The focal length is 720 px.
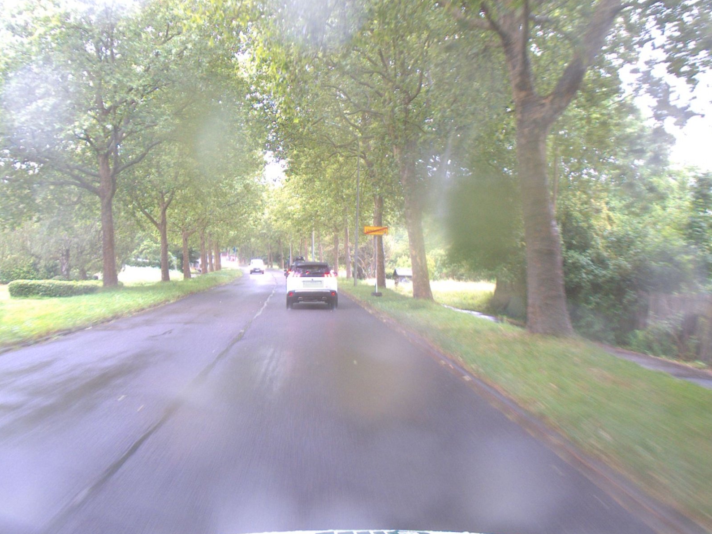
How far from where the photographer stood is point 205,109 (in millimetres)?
35153

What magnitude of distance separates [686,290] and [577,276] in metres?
5.15

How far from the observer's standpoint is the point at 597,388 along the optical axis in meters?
8.00

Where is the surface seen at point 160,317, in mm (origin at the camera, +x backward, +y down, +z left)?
(-20359, 1374, 5542)

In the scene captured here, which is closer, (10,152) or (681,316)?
(681,316)

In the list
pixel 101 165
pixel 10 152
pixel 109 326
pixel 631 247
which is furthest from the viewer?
pixel 101 165

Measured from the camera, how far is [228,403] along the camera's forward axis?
26.1 feet

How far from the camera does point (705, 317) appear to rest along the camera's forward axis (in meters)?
20.6

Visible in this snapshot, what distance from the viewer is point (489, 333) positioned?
14.1 meters

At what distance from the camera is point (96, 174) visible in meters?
34.7

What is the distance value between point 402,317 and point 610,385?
9995mm

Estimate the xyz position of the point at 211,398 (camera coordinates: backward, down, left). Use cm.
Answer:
(-819, 143, 165)

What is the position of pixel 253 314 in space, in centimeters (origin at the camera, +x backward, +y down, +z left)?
(-2180, 136, 309)

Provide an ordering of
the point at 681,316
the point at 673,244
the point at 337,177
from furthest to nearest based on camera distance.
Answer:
the point at 337,177 > the point at 673,244 > the point at 681,316

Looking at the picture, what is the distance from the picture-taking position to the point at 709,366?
756 inches

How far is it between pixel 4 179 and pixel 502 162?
68.9ft

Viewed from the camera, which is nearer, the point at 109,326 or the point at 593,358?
the point at 593,358

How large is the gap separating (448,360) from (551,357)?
1629 mm

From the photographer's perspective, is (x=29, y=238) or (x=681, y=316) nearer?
(x=681, y=316)

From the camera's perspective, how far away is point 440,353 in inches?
497

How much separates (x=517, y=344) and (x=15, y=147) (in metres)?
24.2

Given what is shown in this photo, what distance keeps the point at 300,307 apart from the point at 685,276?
1208 centimetres

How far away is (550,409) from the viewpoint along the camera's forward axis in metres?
7.27
